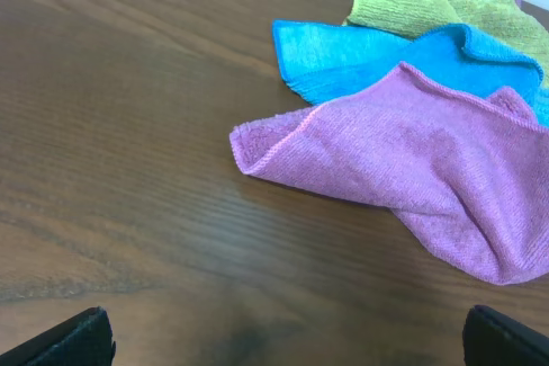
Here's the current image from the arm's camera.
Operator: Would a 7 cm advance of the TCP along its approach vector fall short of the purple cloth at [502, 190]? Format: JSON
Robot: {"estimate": true}
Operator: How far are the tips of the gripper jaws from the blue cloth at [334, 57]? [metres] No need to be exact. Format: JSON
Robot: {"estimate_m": 0.27}
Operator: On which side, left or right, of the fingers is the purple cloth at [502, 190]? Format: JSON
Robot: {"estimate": "right"}
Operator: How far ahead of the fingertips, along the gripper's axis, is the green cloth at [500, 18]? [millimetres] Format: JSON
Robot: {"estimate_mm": 312}
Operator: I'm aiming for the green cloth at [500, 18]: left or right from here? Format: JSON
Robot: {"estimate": "right"}
